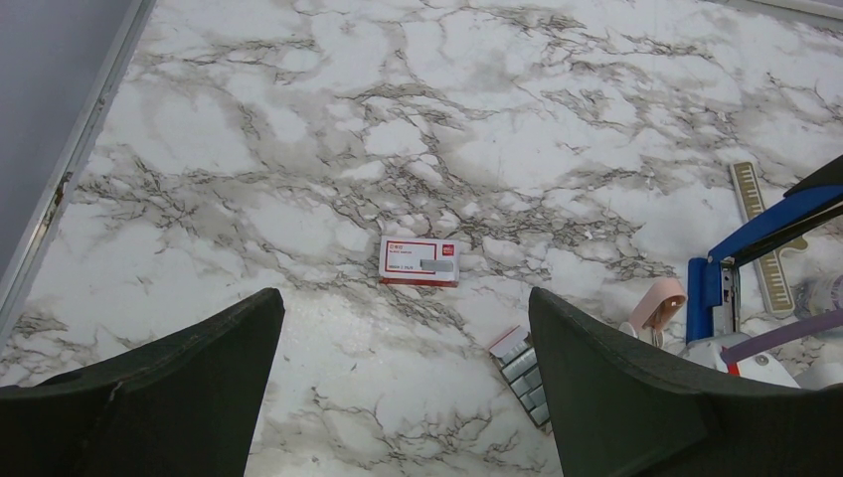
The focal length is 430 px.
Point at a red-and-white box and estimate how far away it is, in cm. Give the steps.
Pixel: (420, 260)
Edge pixels: (380, 259), (458, 263)
Apparent span = √((458 − 380)² + (263 − 259)²) = 78 px
Real span ≈ 6.5 cm
Distance = focal length × real span ÷ apparent span = 430 × 6.5 ÷ 78 = 35.8 cm
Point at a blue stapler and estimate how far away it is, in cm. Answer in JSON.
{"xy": [809, 206], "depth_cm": 29.3}
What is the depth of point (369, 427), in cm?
34.4
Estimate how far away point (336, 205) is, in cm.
38.8
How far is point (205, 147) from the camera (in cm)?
39.3
